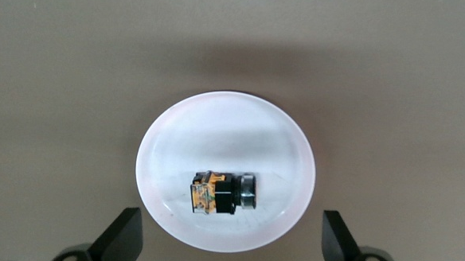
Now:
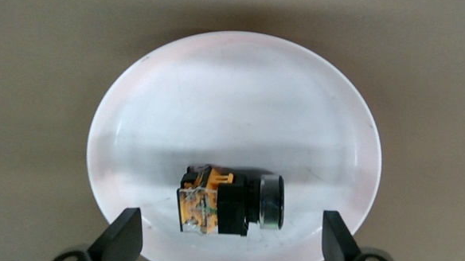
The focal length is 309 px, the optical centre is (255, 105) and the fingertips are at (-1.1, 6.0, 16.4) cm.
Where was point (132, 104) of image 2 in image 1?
[162, 134]
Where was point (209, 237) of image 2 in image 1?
[211, 216]
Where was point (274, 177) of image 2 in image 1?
[249, 176]
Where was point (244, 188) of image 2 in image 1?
[231, 183]
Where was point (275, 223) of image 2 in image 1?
[251, 205]
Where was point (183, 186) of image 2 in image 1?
[194, 183]
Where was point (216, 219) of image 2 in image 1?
[214, 203]
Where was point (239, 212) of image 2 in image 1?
[228, 199]
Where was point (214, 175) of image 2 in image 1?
[213, 176]
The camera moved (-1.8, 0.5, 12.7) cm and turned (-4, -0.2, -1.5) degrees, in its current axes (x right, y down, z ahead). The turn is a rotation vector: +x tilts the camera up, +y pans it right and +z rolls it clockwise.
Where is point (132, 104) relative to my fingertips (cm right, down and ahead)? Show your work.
In image 1: (162, 134)
Lens distortion: small
Without the rotation = (162, 134) rotated by (4, 0.2, 1.5) degrees = (163, 110)
Disparity in x = 163 − 132 = 31 px
Pixels from centre = 163 − 255 = -92 px
Depth = (focal length × move right − pixels from centre × move ahead) ÷ disparity = (309 × (-1.8) − (-92) × 12.7) ÷ 31 = (-556.2 − (-1168.4)) ÷ 31 = 612.2 ÷ 31 = 19.7 cm
Right of the camera = (x − centre x) × depth ÷ focal length = (132 − 255) × 19.7 ÷ 309 = -7.8 cm
Down from the camera = (y − centre y) × depth ÷ focal length = (104 − 105) × 19.7 ÷ 309 = -0.1 cm
Offset = (right, down, depth) − fingertips = (-7.8, -0.1, 19.7) − (-1.1, 6.0, 16.4) = (-6.7, -6.1, 3.3) cm
Would closing now pinch that exact spot? no
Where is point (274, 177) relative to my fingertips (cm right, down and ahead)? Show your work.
In image 1: (249, 176)
Lens distortion: small
Without the rotation = (249, 176) rotated by (4, 0.2, 1.5) degrees = (249, 153)
Disparity in x = 249 − 274 = -25 px
Pixels from centre = 249 − 255 = -6 px
Depth = (focal length × move right − pixels from centre × move ahead) ÷ disparity = (309 × (-1.8) − (-6) × 12.7) ÷ (-25) = (-556.2 − (-76.2)) ÷ (-25) = -480 ÷ (-25) = 19.2 cm
Right of the camera = (x − centre x) × depth ÷ focal length = (274 − 255) × 19.2 ÷ 309 = 1.2 cm
Down from the camera = (y − centre y) × depth ÷ focal length = (177 − 105) × 19.2 ÷ 309 = 4.5 cm
Offset = (right, down, depth) − fingertips = (1.2, 4.5, 19.2) − (-1.1, 6.0, 16.4) = (2.3, -1.5, 2.8) cm
Would closing now pinch that exact spot? no
